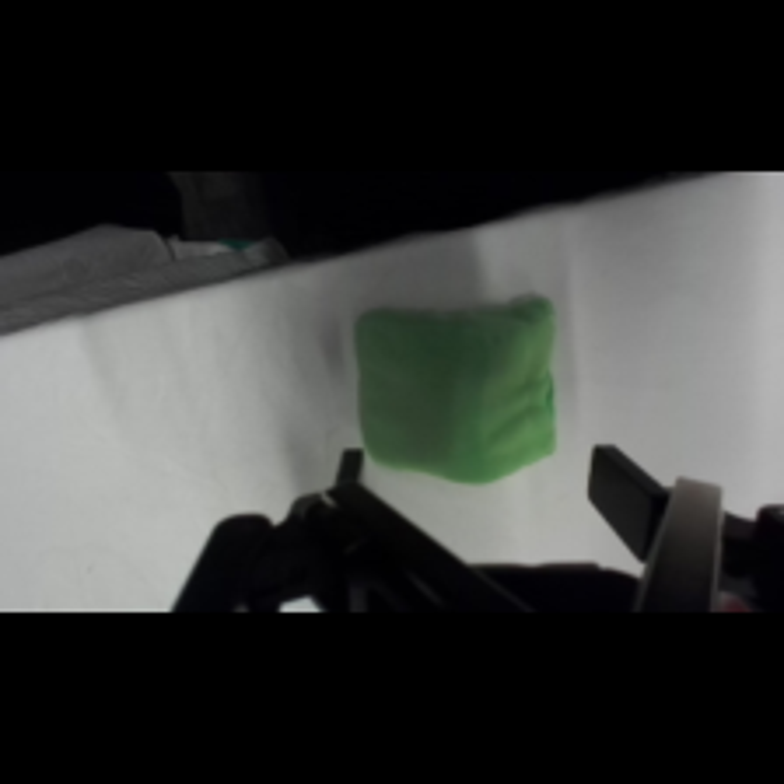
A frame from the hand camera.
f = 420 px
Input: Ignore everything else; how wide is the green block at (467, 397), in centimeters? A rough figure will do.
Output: Roughly 9 cm
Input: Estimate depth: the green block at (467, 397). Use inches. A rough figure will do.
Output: Roughly 7 in
